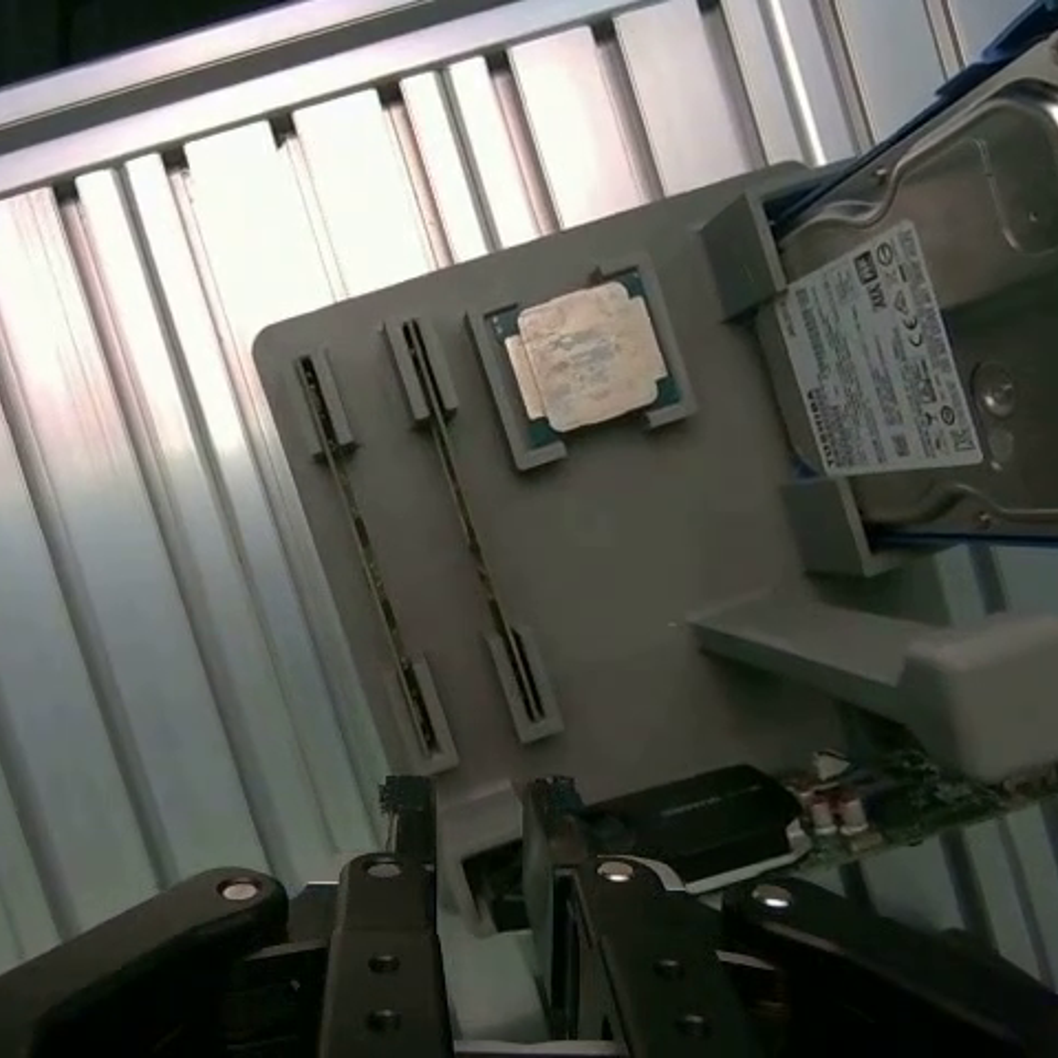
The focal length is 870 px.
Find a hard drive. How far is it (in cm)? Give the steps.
Pixel: (933, 331)
Edge pixels: (934, 115), (934, 534)
Size in the image = 534 - 115 = 419 px
Actual size: about 10.9 cm
Depth = focal length * actual size / size in the image = 870 * 10.9 / 419 = 22.6 cm
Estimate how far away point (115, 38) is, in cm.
107.0
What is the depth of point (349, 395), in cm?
29.9
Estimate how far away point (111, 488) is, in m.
0.31
